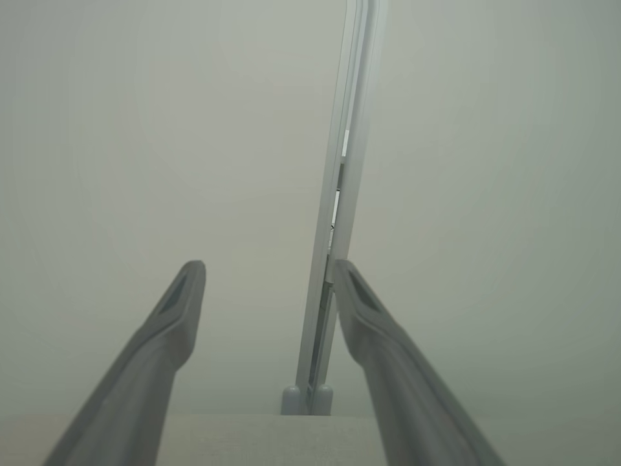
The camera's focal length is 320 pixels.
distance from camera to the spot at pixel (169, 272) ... 61 cm
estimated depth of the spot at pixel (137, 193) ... 58 cm
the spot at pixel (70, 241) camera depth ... 56 cm
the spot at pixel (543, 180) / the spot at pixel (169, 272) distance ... 82 cm
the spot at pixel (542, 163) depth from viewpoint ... 73 cm
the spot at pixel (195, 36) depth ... 57 cm
